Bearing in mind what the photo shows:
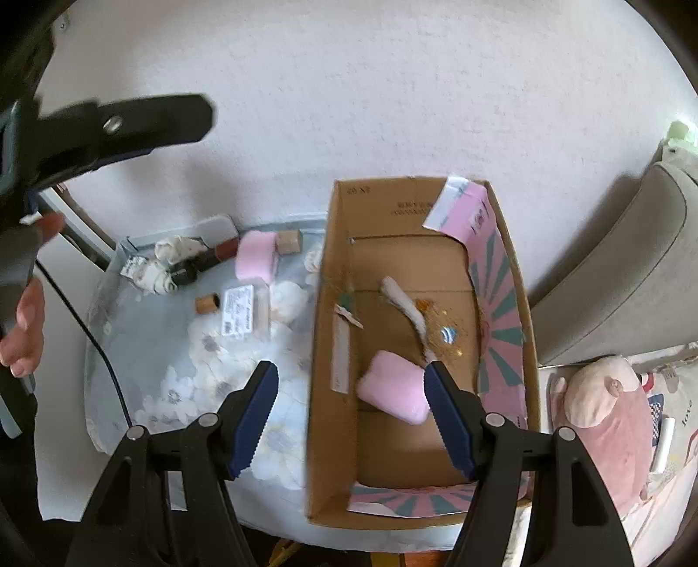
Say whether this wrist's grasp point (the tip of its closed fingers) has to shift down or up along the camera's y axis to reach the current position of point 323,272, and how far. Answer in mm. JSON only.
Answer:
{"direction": "up", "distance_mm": 54}

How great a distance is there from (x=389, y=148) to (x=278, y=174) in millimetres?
131

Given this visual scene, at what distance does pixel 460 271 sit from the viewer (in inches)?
12.36

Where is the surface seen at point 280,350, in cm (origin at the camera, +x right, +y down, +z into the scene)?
(-8.0, 6.6, 29.9)

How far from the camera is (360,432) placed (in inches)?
9.70

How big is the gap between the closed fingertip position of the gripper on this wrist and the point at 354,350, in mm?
136

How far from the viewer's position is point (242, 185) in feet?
0.984

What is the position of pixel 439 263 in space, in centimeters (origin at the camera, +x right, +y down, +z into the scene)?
(11.1, -3.8, 32.1)

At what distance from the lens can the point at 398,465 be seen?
0.228 meters

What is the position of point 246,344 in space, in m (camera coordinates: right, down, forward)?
(-0.127, 0.062, 0.307)

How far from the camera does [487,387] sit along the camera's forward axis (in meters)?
0.229

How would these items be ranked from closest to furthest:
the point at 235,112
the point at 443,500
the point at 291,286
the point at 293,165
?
1. the point at 443,500
2. the point at 235,112
3. the point at 293,165
4. the point at 291,286

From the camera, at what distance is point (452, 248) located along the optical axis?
328 millimetres

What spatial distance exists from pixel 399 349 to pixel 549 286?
1.281 ft

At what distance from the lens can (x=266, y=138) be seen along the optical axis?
0.784ft

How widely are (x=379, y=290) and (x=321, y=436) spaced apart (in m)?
0.183

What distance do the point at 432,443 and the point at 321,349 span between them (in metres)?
0.160

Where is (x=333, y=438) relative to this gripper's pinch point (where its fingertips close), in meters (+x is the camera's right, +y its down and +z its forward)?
(-0.014, 0.077, 0.059)

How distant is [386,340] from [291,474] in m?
0.183

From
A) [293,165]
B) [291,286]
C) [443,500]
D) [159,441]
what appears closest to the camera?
[159,441]

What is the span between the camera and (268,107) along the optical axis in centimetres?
20.5

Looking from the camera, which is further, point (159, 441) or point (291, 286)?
point (291, 286)

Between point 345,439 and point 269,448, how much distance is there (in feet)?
0.336

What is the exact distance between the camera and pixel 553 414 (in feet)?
1.278

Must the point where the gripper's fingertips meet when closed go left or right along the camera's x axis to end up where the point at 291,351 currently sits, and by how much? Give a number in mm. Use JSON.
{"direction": "left", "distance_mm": 68}

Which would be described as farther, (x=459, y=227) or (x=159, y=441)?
(x=459, y=227)

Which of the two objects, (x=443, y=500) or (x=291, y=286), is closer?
(x=443, y=500)
